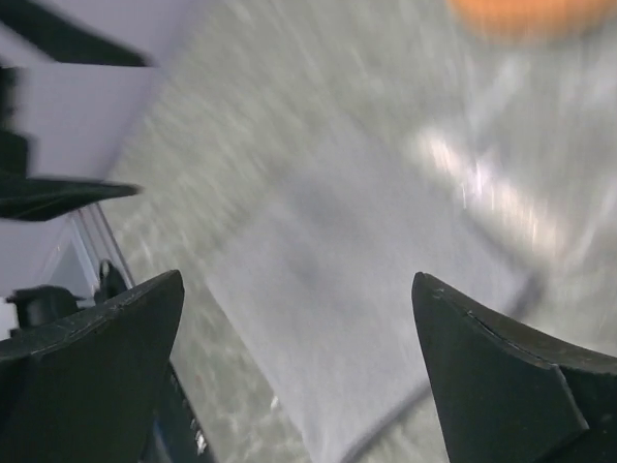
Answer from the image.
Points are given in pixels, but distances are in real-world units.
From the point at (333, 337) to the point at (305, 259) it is 0.082 m.
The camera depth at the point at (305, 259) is 0.413 m.
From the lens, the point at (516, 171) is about 0.307 m away.
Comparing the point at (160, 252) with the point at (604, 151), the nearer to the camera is the point at (604, 151).
